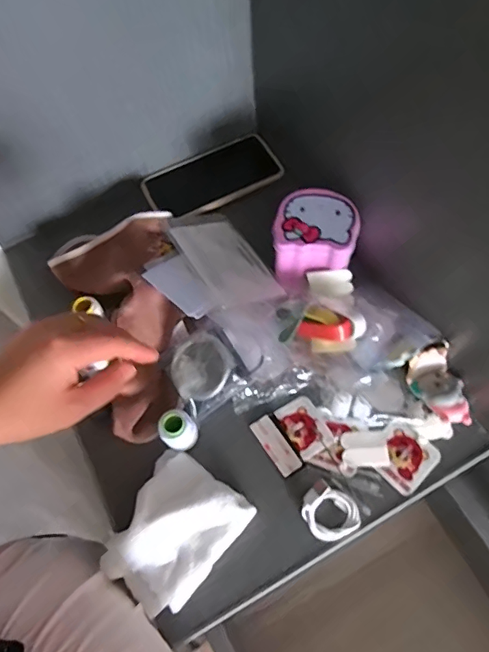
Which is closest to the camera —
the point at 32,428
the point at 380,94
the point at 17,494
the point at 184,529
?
the point at 32,428

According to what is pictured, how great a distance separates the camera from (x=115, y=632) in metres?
0.340

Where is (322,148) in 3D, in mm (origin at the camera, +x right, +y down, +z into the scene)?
(95, -216, 599)

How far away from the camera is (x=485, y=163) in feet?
1.923

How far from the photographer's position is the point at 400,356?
0.464m

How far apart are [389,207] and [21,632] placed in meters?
0.572

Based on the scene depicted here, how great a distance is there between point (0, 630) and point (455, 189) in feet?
2.056

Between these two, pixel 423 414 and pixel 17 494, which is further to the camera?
pixel 17 494

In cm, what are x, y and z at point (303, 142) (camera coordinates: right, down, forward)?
(7.1, -22.1, 59.2)

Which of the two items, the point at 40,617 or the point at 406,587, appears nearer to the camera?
the point at 40,617

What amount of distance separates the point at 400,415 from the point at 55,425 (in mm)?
301

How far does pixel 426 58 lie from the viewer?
0.542m

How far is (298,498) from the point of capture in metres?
0.451

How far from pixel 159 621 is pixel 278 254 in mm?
342

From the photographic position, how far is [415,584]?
51.8cm

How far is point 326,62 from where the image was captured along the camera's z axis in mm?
540

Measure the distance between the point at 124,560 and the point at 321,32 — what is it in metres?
0.550

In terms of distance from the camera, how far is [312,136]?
0.589 m

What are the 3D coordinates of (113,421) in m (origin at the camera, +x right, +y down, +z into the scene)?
(-0.126, 0.092, 0.474)

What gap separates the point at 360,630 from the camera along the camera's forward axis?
20.41 inches

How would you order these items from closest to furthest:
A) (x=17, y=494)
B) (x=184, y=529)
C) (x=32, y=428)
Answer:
(x=32, y=428) → (x=184, y=529) → (x=17, y=494)

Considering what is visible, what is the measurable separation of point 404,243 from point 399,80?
19.2 cm

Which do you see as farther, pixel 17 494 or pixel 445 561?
pixel 17 494
